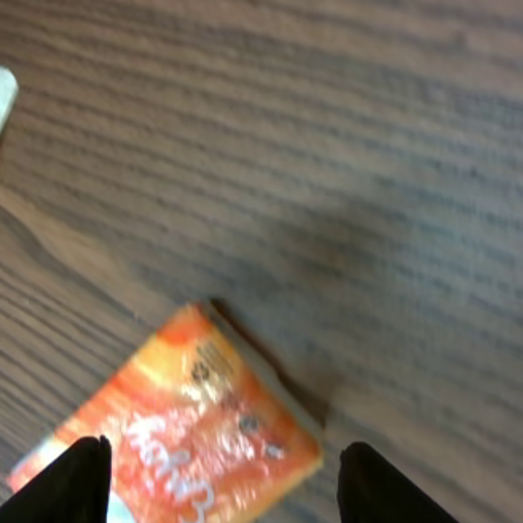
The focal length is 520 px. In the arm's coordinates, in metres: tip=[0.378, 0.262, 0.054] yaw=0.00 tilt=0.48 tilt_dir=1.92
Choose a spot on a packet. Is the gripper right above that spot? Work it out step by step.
Packet: pixel (209, 431)
Spot straight below the gripper: (249, 425)
Gap right in the image ≈ -0.010 m
Gap up in the image ≈ -0.002 m
Image right, in the arm's axes = (cos(yaw), sin(yaw)) = (cos(0.00), sin(0.00)) = (1.000, 0.000)
Image up, in the arm's axes = (-sin(yaw), cos(yaw)) = (0.000, 1.000)
Move = gap right * image right + gap up * image up = -0.010 * (1.000, 0.000) + (-0.002) * (0.000, 1.000) = (-0.010, -0.002) m
New position = tip + move = (0.378, 0.262) + (-0.010, -0.002) = (0.368, 0.260) m
Length of the move = sqrt((-0.010)^2 + (-0.002)^2) = 0.010 m
Lined up (within 0.02 m)? 0.010 < 0.02, so yes
